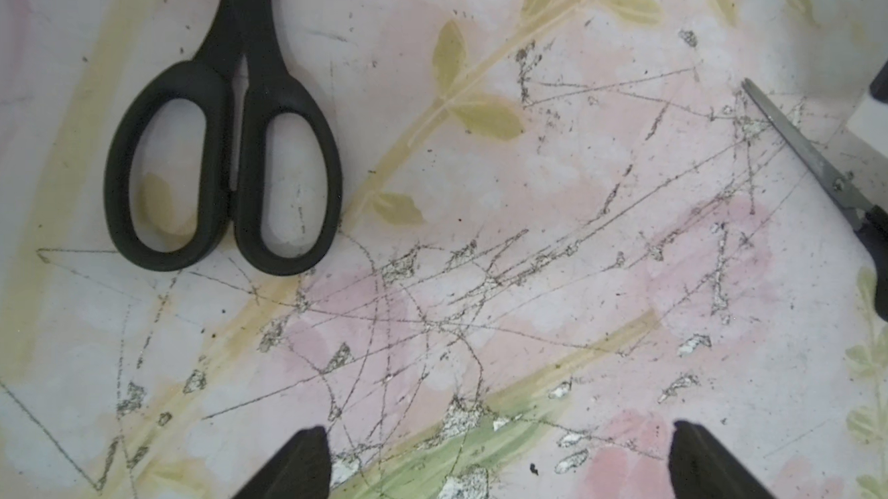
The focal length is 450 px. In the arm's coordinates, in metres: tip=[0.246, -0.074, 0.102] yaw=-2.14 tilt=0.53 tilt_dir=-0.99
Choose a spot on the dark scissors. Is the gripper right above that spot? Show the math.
Dark scissors: pixel (242, 33)
Where the gripper would land: (449, 337)
Gap right in the picture ~ -0.071 m
Gap up in the picture ~ 0.104 m
Picture right, in the arm's axes = (cos(yaw), sin(yaw)) = (cos(-2.14), sin(-2.14)) = (-0.539, -0.842)
Picture up, in the arm's axes = (-sin(yaw), cos(yaw)) = (0.842, -0.539)
Move = gap right * picture right + gap up * picture up = -0.071 * (-0.539, -0.842) + 0.104 * (0.842, -0.539) = (0.126, 0.004) m
Goal = tip + move = (0.246, -0.074) + (0.126, 0.004) = (0.372, -0.070) m
Length of the move = sqrt(0.126**2 + 0.004**2) = 0.126 m
Lined up (within 0.02 m)? 0.126 >= 0.02, so no
